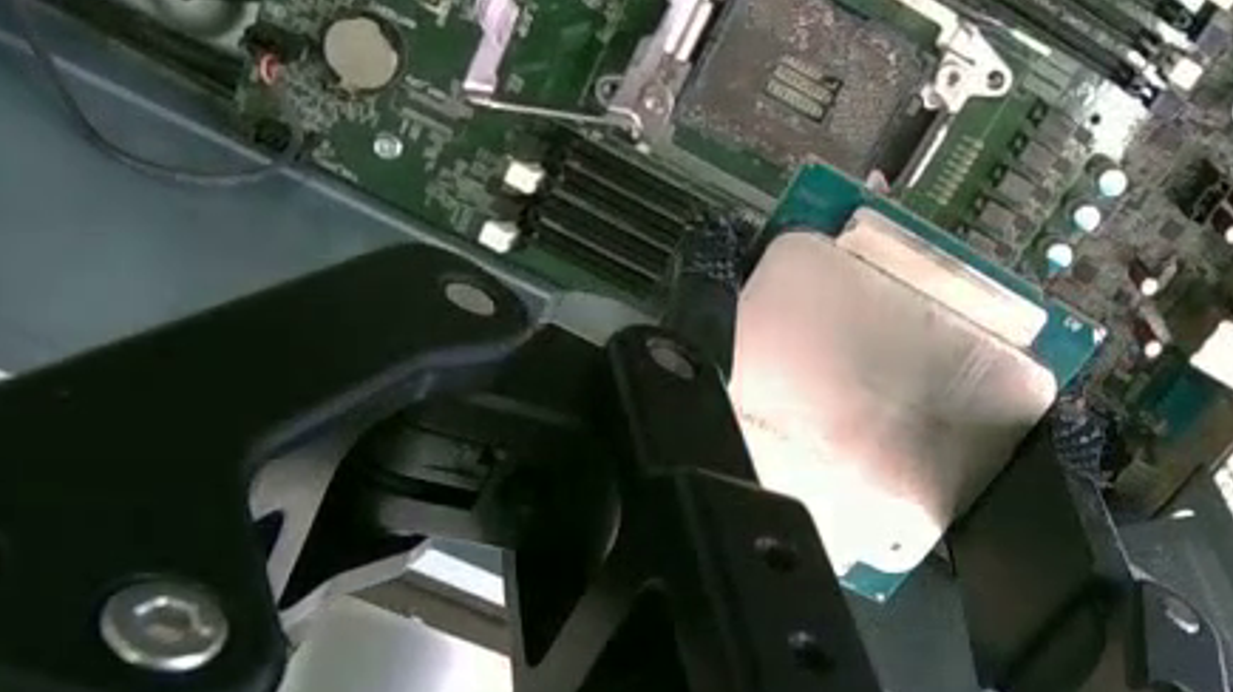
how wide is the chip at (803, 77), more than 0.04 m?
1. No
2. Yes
2. Yes

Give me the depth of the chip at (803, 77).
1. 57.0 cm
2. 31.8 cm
2. 31.8 cm

